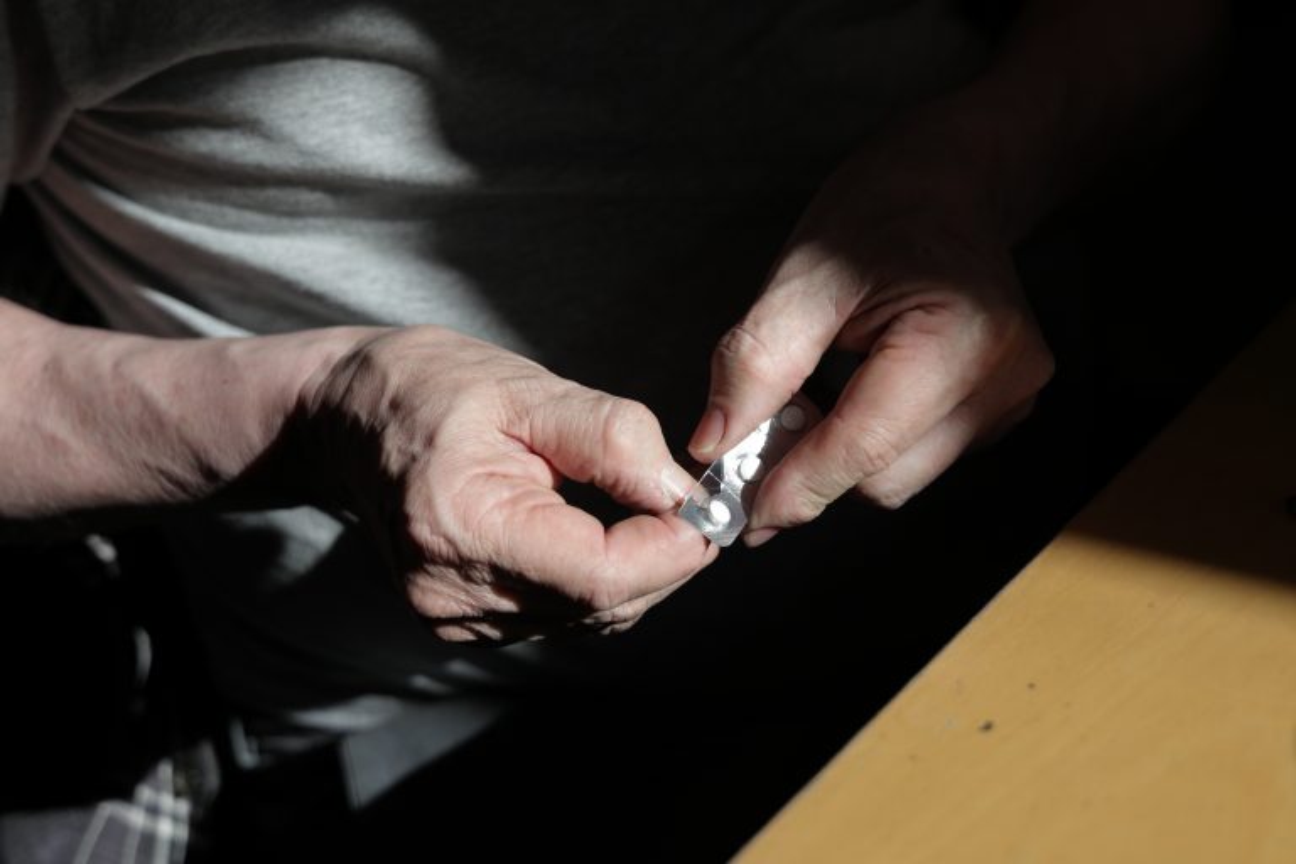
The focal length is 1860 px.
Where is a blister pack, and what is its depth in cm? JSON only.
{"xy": [745, 473], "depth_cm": 52.6}
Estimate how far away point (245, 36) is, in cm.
53.9
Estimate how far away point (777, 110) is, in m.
0.600
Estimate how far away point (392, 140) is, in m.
0.569
